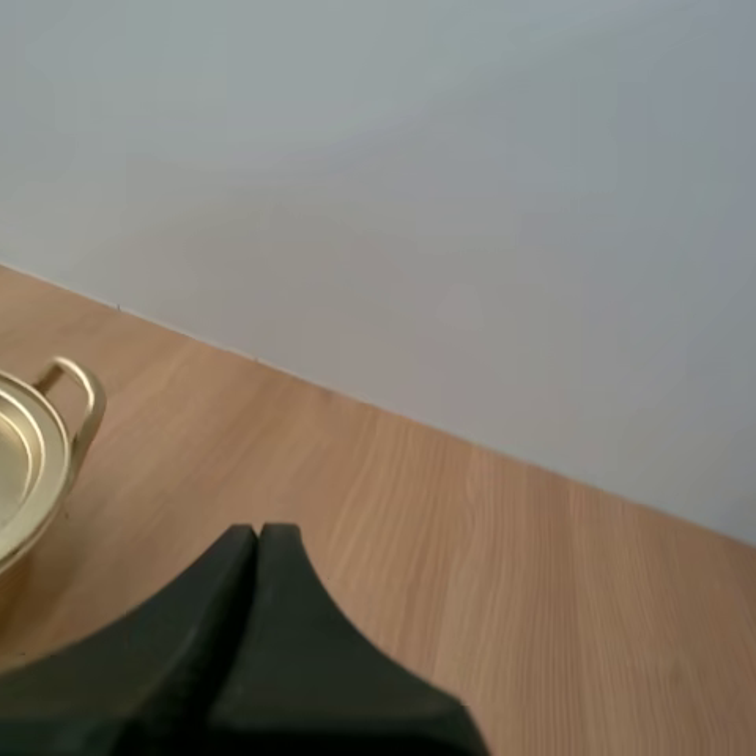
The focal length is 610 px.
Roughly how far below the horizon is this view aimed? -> 29 degrees.
